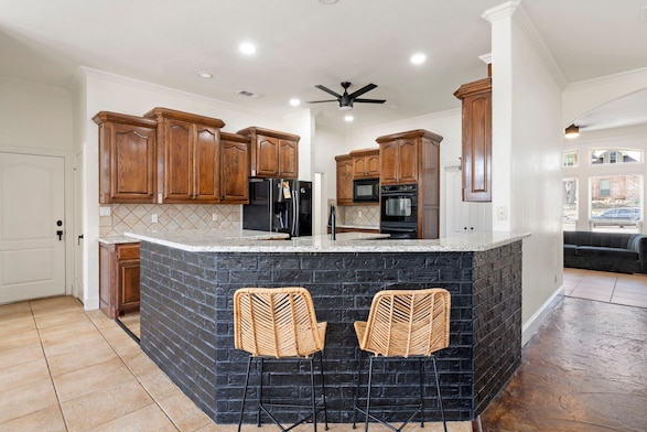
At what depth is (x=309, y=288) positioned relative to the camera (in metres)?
2.01

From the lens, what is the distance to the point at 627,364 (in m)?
2.85

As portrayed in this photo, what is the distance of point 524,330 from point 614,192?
617 cm

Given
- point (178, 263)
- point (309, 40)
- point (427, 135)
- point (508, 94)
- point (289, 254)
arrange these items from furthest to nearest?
point (427, 135) → point (309, 40) → point (508, 94) → point (178, 263) → point (289, 254)

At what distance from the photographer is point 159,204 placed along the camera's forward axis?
4.81m

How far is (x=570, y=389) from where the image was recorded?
8.06 ft

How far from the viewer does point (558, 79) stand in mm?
4353

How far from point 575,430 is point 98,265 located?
4.86 meters

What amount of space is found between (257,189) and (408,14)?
317 centimetres

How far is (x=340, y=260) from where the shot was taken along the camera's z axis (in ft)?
6.56

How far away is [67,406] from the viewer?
88.9 inches

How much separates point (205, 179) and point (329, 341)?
3.50m

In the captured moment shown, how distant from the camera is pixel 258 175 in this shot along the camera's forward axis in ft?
18.1

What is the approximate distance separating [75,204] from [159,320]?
3.21 metres

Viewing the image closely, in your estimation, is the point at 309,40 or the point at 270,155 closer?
the point at 309,40

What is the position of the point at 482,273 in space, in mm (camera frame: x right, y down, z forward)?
(957, 349, 2148)

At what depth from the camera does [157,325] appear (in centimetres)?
279

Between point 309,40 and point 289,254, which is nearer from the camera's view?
point 289,254

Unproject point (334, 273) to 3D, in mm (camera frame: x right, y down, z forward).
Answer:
(62, 324, 2004)

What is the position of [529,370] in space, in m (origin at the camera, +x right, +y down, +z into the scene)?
(1.60, 1.20, 2.75)

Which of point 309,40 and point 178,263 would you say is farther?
point 309,40

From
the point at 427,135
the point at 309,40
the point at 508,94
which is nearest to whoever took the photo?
the point at 508,94

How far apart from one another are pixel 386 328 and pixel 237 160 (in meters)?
4.23
